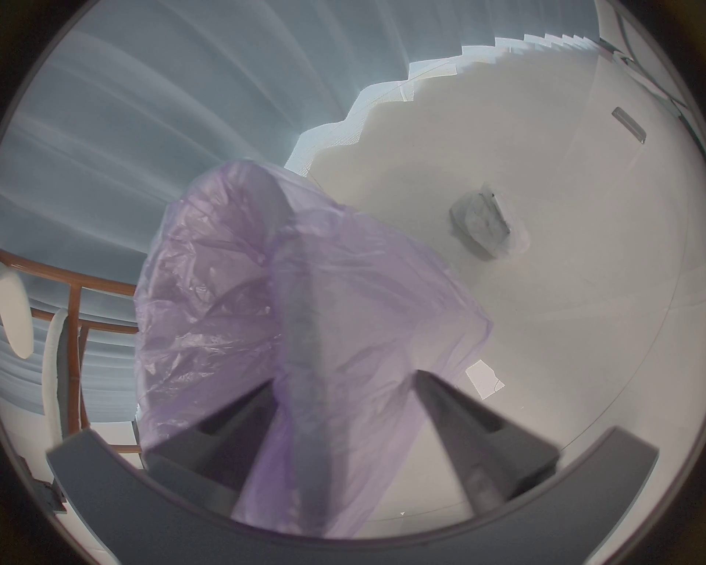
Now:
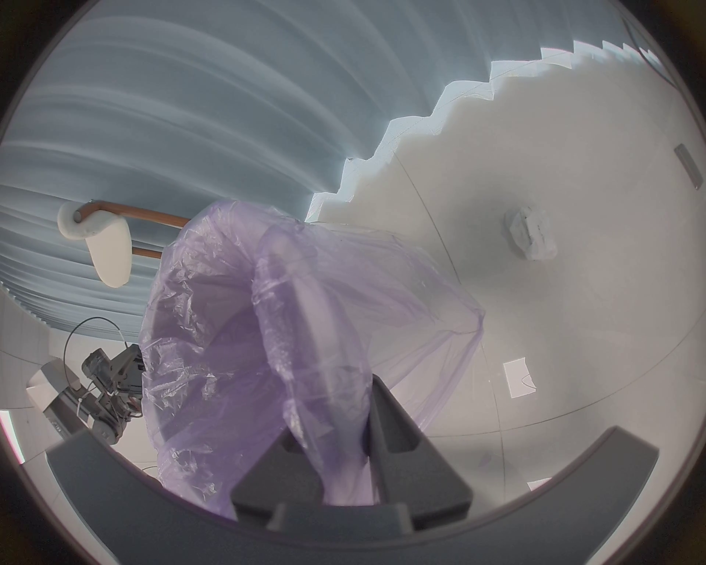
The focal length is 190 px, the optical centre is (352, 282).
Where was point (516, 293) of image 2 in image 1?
[492, 306]
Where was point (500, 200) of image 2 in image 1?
[441, 194]
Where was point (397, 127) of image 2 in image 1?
[309, 139]
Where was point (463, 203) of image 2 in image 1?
[395, 207]
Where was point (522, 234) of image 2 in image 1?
[488, 222]
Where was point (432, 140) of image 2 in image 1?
[349, 146]
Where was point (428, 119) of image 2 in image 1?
[343, 125]
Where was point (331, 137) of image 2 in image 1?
[232, 156]
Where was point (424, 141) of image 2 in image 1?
[339, 148]
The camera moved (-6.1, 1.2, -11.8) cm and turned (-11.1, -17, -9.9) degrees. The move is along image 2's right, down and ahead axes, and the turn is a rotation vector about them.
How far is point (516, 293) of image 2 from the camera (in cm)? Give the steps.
Same point in image 1: (492, 306)
Lens distortion: too large to triangulate
Depth ≈ 27.4 cm
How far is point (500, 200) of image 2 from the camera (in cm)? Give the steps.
Same point in image 1: (441, 194)
Lens distortion: too large to triangulate
Depth ≈ 30.8 cm
